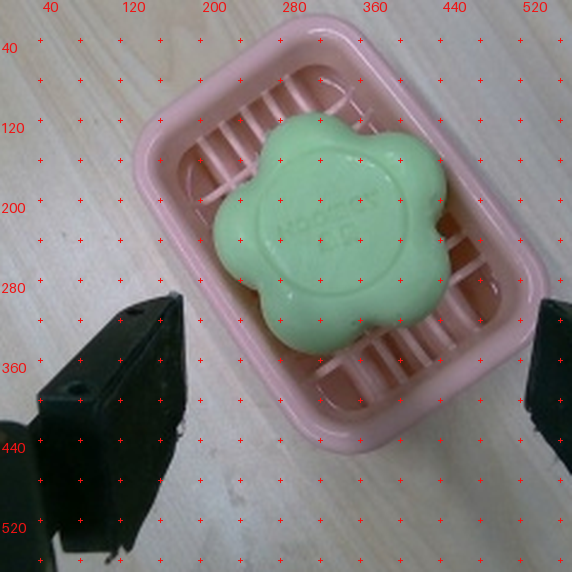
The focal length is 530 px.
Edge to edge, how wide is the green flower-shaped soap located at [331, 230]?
Probably around 5.9 centimeters.
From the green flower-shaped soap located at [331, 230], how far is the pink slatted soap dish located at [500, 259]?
The distance is about 5.4 centimeters.
